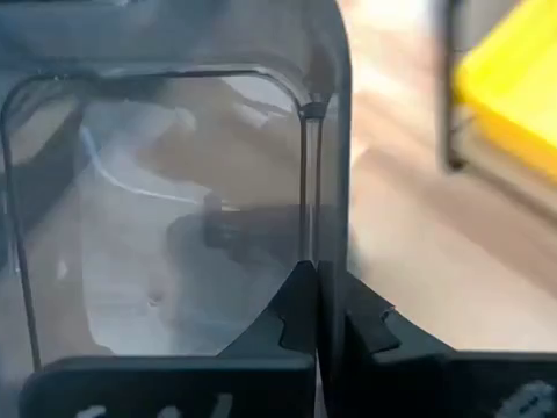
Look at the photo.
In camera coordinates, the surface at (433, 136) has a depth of 13.4 inches.
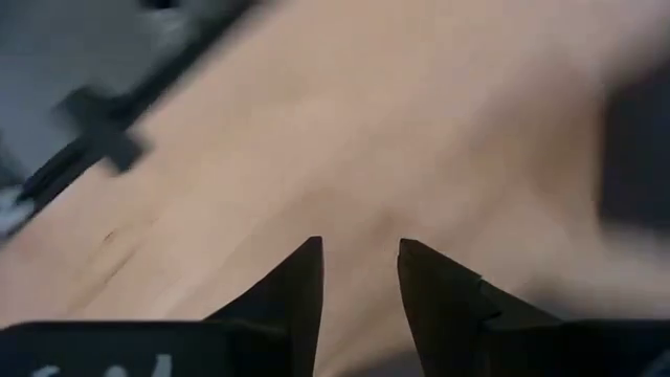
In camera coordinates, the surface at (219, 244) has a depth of 8.0 inches.
